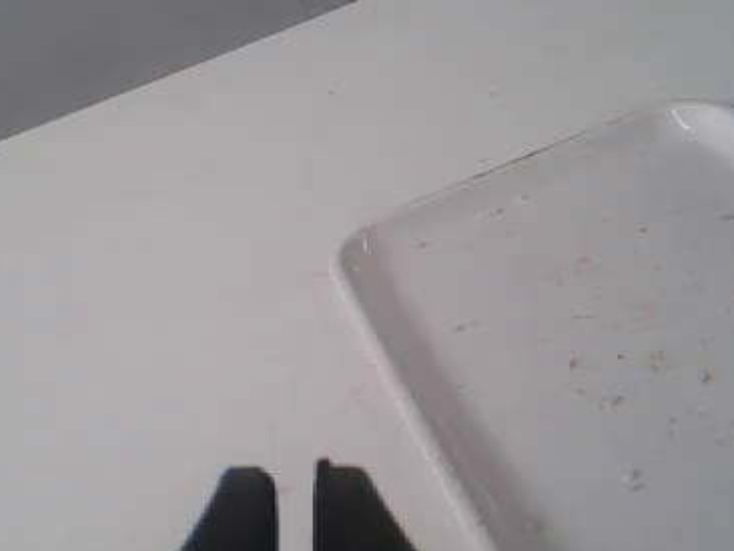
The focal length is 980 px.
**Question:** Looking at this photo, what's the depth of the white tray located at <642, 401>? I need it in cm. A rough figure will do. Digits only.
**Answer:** 41

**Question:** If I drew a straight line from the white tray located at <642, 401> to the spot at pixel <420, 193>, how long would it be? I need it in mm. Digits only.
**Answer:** 177

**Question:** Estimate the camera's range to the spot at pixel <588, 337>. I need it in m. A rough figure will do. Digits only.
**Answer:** 0.44

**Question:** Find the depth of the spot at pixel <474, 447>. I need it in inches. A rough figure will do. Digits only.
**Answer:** 16

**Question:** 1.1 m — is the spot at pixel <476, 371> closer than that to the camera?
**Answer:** Yep

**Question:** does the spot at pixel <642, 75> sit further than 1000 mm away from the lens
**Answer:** Nope

